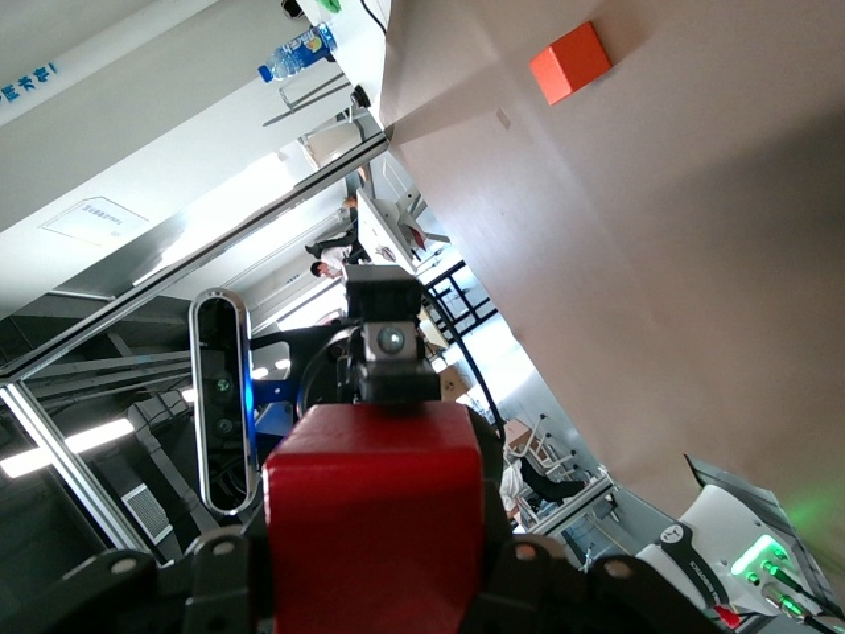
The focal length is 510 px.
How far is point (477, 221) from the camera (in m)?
1.089
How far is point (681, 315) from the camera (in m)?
0.617
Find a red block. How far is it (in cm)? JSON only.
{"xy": [573, 60], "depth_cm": 47.5}
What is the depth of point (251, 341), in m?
0.340
